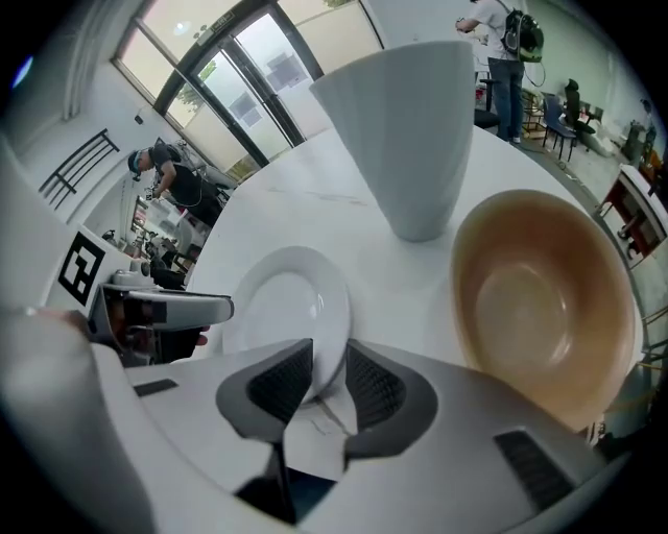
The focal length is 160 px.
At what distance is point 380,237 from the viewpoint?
14.3 cm

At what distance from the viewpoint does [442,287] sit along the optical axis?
3.92 inches

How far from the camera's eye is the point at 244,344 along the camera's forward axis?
0.146 m

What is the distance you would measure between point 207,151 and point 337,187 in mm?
3776

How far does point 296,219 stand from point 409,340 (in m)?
0.201

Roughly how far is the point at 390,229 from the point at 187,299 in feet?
0.655

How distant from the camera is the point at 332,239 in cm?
17.0

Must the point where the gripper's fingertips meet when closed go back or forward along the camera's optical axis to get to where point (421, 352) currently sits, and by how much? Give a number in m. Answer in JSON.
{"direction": "back", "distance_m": 0.020}

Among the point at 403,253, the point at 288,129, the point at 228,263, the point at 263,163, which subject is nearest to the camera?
the point at 403,253

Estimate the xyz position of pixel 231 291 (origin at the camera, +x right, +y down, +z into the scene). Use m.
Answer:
(-0.153, 0.045, 0.215)

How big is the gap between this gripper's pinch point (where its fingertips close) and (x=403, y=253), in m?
0.092

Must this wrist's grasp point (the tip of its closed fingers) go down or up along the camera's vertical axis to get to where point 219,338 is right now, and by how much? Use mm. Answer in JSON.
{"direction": "down", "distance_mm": 56}

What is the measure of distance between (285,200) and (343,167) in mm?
119

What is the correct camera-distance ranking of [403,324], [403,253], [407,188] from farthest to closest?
1. [403,253]
2. [403,324]
3. [407,188]

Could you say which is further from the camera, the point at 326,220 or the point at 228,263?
the point at 228,263

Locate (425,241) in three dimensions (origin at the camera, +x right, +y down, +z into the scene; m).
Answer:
(0.079, -0.018, 0.121)

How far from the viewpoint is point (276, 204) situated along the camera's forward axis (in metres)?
0.282

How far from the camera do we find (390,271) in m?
0.124

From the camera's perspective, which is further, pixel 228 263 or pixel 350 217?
pixel 228 263

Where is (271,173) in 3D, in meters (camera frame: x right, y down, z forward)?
(-0.178, -0.265, 0.417)

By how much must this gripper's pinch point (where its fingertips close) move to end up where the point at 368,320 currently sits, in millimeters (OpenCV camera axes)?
(35, -9, 7)

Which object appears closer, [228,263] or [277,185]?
[228,263]

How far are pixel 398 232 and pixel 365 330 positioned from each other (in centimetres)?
8.4

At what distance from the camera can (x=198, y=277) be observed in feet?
1.023

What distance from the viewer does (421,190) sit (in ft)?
0.252

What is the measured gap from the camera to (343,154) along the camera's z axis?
26.8 cm
